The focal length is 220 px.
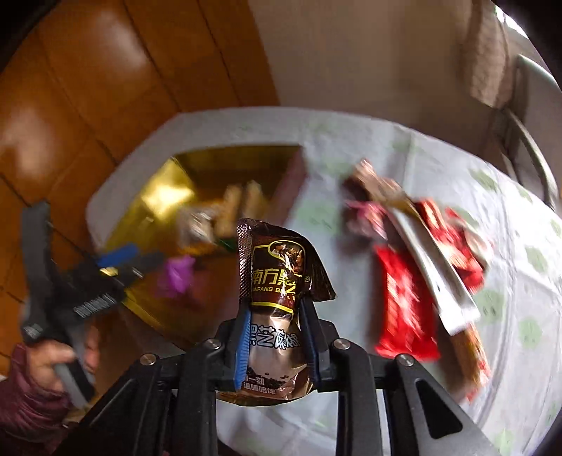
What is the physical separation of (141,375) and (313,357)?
0.06 metres

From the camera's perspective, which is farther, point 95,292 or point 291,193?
point 291,193

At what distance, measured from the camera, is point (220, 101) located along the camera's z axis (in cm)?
97.1

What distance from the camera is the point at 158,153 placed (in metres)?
0.53

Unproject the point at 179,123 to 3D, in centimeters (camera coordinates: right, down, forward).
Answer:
(-35.0, -43.7, 63.3)

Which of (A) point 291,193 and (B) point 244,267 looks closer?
(B) point 244,267

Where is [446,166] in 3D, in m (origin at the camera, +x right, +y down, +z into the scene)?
(0.277, -0.127, 0.252)

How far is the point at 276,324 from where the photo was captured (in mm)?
97

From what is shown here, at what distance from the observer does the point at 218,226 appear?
0.873 feet

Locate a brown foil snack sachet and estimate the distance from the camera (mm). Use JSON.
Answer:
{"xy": [281, 280], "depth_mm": 104}

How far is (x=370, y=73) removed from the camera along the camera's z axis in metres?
0.83

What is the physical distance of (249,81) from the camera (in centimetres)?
105.3

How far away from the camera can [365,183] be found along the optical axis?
0.811 feet

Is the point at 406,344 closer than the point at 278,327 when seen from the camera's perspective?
No

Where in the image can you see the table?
(510, 280)

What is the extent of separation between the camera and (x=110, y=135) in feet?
1.94

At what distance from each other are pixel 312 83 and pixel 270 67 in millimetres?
322

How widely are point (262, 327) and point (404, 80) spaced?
1.32m

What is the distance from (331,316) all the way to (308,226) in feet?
0.36
